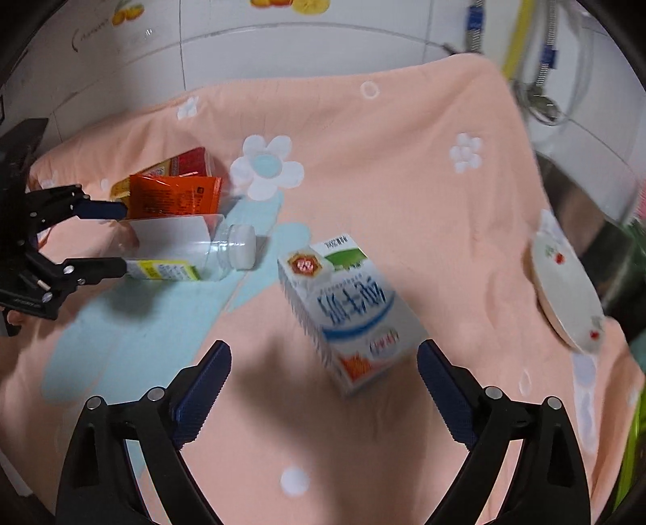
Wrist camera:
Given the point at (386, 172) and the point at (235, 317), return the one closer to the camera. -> the point at (235, 317)
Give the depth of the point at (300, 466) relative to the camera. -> 12.6 cm
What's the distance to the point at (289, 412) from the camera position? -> 14.9 cm
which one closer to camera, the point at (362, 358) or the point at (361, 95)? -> the point at (362, 358)
